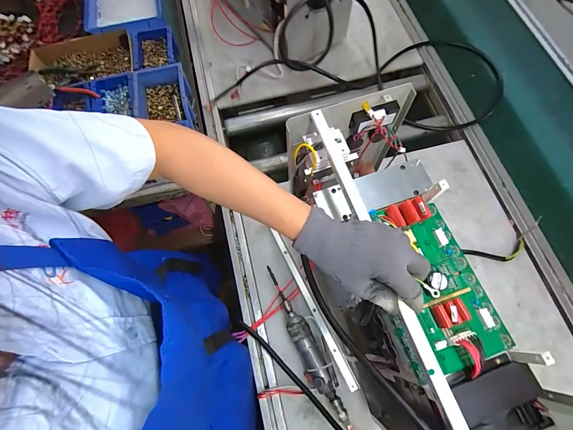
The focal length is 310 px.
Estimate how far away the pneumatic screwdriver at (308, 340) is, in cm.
59.7
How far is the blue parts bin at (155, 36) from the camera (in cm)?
81.7
